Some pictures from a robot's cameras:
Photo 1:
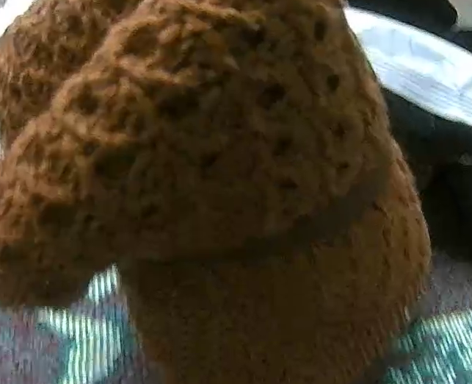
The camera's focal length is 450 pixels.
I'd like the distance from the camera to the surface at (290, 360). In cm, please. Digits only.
8.6
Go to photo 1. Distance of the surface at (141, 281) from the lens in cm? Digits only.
8.2
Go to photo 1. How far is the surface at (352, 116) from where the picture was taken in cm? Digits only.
6.7
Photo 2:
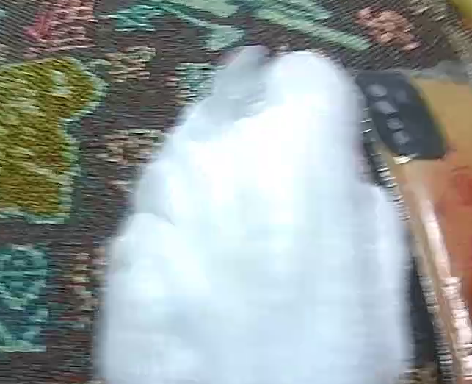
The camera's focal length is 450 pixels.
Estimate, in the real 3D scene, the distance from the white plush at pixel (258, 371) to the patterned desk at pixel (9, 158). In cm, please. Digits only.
14.5
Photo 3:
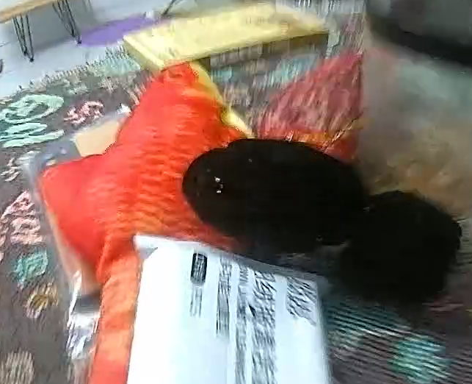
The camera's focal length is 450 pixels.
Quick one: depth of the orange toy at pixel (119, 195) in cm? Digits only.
18.7
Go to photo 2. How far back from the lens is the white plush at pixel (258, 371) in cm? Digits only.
6.3
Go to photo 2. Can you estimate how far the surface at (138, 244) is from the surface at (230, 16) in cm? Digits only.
18.7
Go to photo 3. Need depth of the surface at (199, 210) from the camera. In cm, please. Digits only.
16.8
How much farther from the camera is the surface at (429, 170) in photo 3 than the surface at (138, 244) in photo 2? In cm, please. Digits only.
10.5
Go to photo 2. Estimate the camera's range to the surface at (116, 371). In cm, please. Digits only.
6.9
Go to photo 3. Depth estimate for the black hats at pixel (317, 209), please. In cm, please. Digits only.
15.9
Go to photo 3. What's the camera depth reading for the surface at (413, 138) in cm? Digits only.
18.3
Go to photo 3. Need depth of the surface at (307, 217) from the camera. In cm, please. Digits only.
16.0
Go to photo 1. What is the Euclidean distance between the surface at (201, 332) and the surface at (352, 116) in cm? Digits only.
4.7
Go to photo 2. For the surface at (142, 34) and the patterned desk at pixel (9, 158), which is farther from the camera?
surface at (142, 34)
